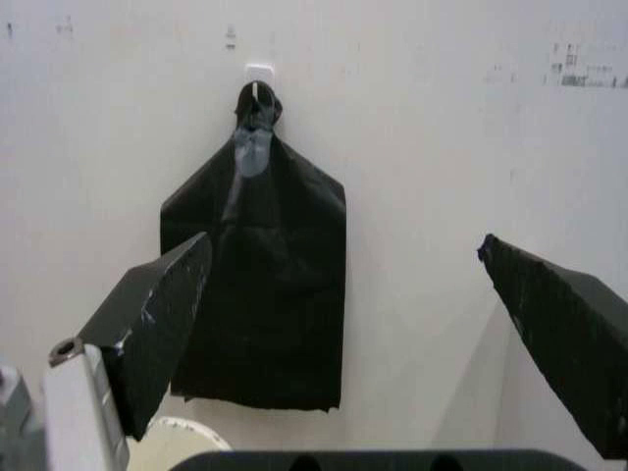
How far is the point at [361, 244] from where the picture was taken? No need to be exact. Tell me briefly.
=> Estimated at 59 cm.
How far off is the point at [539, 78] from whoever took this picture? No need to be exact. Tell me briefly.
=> Depth: 54 cm.
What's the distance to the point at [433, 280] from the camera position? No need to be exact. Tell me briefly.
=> Estimated at 60 cm.
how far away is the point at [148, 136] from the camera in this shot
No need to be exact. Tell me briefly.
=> Roughly 57 cm from the viewpoint.
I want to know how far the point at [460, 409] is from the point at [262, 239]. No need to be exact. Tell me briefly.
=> Best guess: 48 cm.
